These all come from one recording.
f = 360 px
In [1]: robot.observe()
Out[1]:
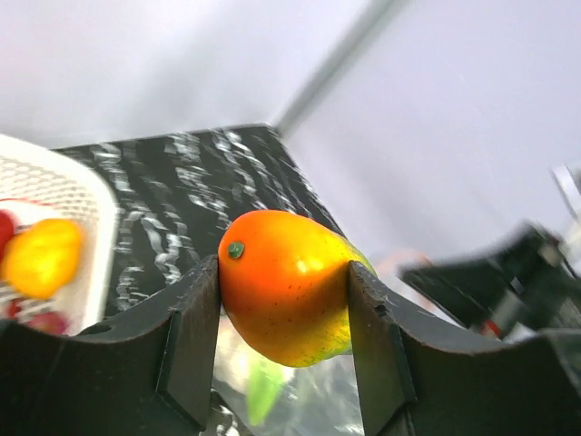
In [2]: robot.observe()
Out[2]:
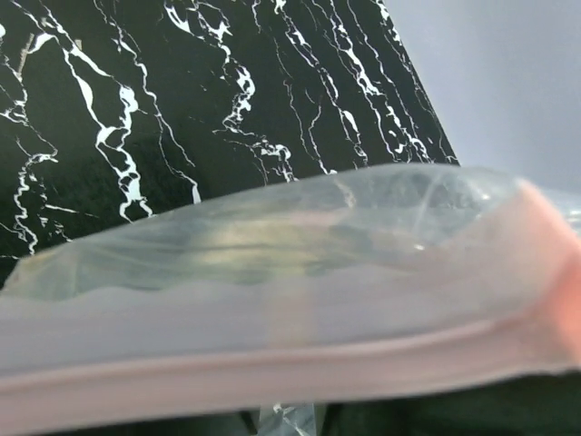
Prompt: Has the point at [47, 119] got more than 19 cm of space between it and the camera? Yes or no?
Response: Yes

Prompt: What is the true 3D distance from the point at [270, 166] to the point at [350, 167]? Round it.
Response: 10 cm

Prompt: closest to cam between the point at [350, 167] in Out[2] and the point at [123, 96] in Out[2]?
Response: The point at [123, 96] in Out[2]

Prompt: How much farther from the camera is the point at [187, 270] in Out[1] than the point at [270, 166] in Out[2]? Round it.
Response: 18 cm

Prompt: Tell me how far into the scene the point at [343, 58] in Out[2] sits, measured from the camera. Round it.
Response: 40 cm

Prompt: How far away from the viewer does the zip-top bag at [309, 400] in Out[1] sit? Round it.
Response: 51 cm

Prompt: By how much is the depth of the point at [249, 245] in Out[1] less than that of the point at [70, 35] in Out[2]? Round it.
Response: 13 cm

